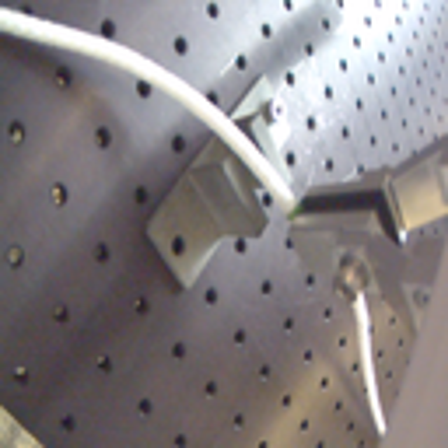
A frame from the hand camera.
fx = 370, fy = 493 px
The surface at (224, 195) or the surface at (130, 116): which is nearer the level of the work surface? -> The surface at (130, 116)
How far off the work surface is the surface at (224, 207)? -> 1.6 cm
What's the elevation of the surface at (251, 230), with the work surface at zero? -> 2.6 cm
